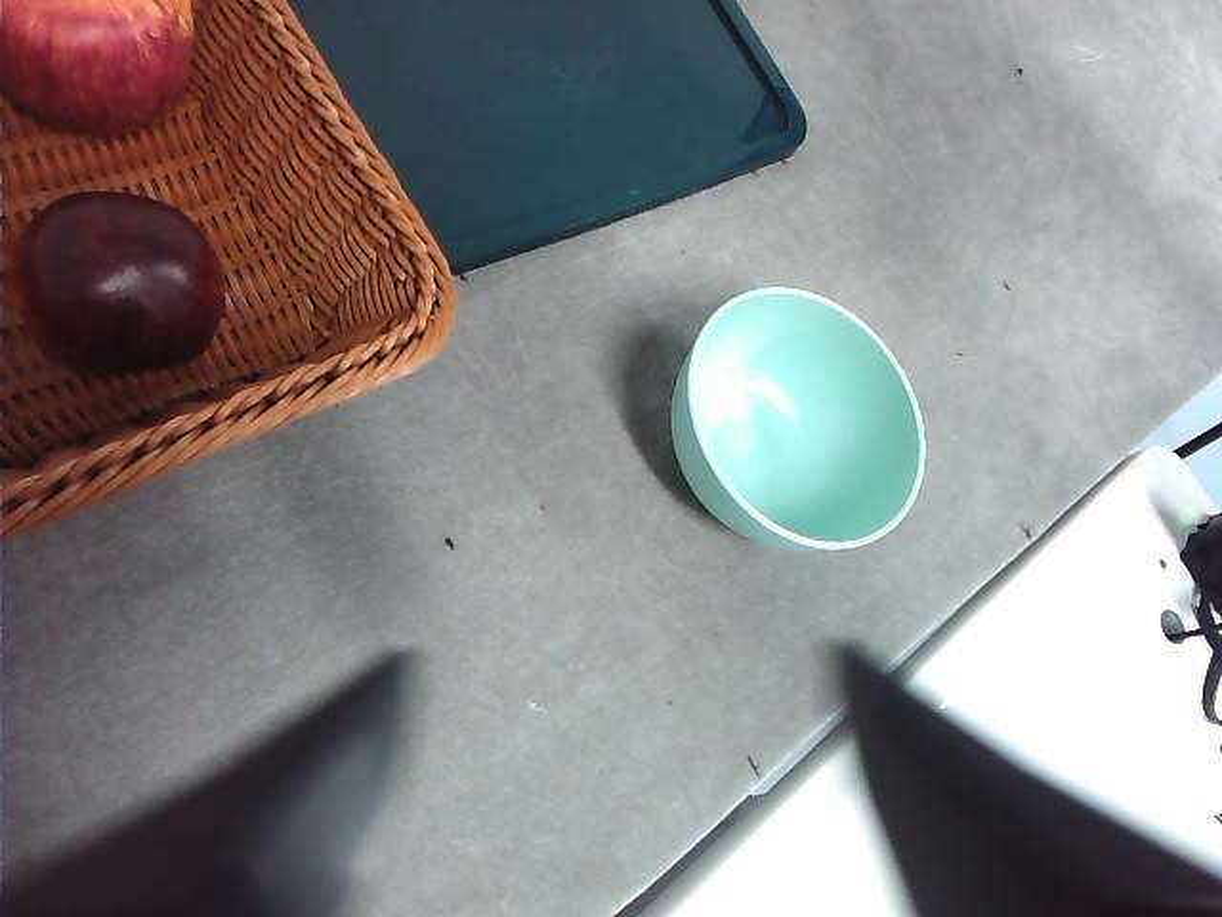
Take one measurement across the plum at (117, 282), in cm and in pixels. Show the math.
Actual size ~ 5.7 cm
Edge pixels: (117, 191), (117, 373)
Size in the image = 373 - 191 = 182 px
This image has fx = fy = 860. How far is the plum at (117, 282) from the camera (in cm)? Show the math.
Depth = focal length * actual size / size in the image = 860 * 5.7 / 182 = 26.9 cm
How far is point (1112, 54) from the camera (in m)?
0.691
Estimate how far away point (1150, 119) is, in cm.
68.2
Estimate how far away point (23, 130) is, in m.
0.321
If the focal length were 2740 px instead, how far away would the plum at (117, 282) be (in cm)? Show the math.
Depth = focal length * actual size / size in the image = 2740 * 5.7 / 182 = 85.8 cm
